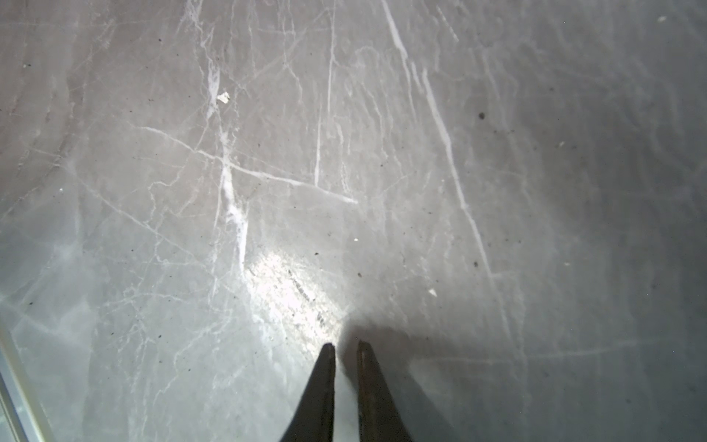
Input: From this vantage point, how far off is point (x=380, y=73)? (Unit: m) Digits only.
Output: 0.112
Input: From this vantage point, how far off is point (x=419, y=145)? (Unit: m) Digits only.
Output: 0.105
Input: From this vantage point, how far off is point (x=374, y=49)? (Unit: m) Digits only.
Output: 0.114
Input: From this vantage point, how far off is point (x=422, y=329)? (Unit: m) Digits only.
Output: 0.097
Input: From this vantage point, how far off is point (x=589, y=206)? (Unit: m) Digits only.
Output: 0.088
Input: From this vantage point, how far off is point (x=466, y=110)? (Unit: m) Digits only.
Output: 0.101
